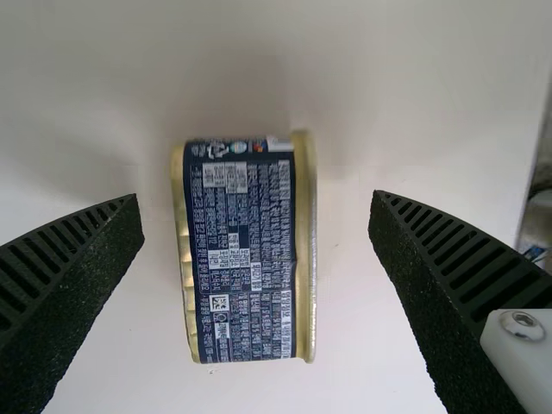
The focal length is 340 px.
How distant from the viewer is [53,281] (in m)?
0.075

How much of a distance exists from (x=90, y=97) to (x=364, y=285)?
6.73 inches

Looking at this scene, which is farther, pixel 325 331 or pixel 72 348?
pixel 325 331

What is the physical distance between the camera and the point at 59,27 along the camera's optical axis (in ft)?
0.460

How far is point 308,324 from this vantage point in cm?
13.2

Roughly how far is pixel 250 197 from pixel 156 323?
0.351ft

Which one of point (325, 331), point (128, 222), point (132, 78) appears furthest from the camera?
point (325, 331)

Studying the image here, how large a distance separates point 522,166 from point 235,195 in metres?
0.180

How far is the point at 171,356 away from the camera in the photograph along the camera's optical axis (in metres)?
0.188

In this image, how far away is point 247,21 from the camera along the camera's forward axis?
0.152m

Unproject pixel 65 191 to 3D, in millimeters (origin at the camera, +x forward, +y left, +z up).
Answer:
(158, 99, 7)

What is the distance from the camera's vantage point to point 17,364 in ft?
0.209

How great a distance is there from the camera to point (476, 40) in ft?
0.570

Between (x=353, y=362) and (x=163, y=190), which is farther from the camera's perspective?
(x=353, y=362)

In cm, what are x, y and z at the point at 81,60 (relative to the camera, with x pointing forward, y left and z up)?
(14.5, 8.4, 6.3)

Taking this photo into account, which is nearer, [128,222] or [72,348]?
[72,348]

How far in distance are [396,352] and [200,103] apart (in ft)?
0.623

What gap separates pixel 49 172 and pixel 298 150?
0.389 feet

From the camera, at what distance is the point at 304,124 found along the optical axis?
0.166 metres

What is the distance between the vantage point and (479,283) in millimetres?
72

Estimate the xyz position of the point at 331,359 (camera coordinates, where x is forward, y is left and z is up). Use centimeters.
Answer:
(20.8, -3.4, -9.4)

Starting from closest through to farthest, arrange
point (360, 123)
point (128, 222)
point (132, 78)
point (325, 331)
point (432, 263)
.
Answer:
point (432, 263) → point (128, 222) → point (132, 78) → point (360, 123) → point (325, 331)

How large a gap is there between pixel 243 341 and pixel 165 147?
9.3 centimetres
